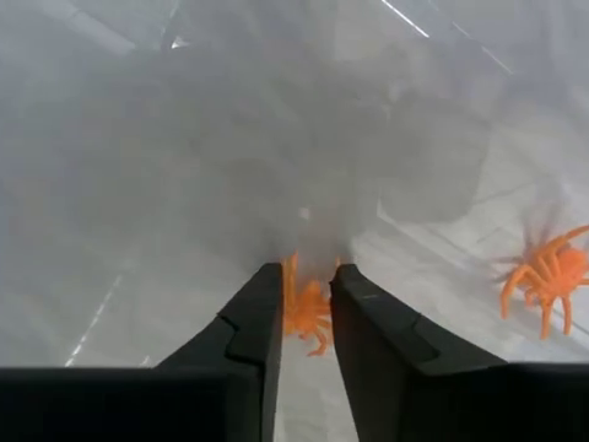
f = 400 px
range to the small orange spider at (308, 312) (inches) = 4.3
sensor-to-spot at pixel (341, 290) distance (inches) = 3.7
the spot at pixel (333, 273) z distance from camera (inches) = 4.1
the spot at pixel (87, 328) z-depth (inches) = 4.1
